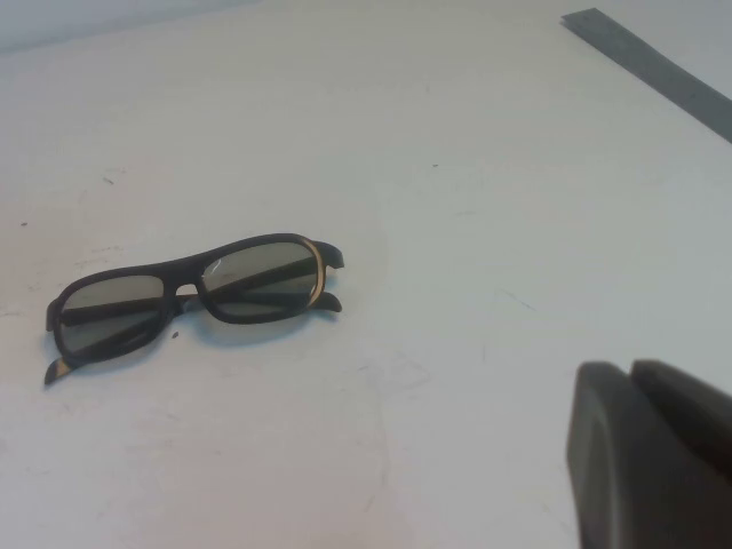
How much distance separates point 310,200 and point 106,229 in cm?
12.7

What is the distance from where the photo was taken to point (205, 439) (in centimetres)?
30.4

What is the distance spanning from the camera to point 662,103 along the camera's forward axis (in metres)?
0.45

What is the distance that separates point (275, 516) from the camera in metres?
0.27

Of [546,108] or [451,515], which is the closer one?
[451,515]

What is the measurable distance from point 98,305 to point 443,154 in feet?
0.74

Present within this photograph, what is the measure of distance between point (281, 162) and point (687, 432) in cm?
39.4

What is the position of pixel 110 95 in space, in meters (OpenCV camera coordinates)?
(-0.209, -0.160, 0.577)

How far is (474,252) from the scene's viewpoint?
0.37 metres

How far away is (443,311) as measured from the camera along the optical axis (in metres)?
0.34

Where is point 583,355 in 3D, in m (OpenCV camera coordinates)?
(0.097, 0.029, 0.307)

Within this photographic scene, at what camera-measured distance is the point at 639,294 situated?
0.33 m

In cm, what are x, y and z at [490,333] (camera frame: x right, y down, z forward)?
(5.9, 2.1, 32.5)

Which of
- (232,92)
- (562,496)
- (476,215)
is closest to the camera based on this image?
(562,496)

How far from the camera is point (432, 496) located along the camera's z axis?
0.27m

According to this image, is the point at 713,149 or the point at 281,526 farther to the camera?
the point at 713,149

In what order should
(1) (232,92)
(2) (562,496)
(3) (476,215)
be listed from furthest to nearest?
(1) (232,92)
(3) (476,215)
(2) (562,496)

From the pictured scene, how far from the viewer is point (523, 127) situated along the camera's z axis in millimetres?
453

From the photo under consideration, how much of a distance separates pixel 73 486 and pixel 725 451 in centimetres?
27.6

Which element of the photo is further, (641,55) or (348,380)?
(641,55)

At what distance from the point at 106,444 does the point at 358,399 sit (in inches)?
4.49

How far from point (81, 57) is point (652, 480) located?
0.67m

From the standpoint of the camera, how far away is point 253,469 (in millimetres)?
288
